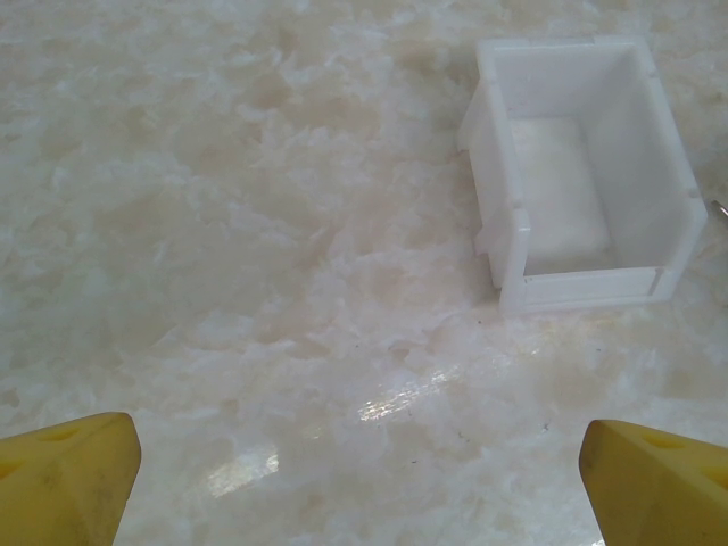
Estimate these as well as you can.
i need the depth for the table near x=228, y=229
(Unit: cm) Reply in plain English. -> In this image, the depth of the table near x=228, y=229 is roughly 34.0 centimeters.
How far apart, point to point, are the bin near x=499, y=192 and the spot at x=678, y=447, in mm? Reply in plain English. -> The Euclidean distance from the bin near x=499, y=192 to the spot at x=678, y=447 measures 229 millimeters.
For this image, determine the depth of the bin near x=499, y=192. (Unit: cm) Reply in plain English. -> The bin near x=499, y=192 has a depth from the camera of 28.8 centimeters.
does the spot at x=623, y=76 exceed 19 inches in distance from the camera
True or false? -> false
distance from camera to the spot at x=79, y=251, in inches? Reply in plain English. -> In this image, the depth of the spot at x=79, y=251 is roughly 13.0 inches.
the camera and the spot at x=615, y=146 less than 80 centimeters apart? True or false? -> true
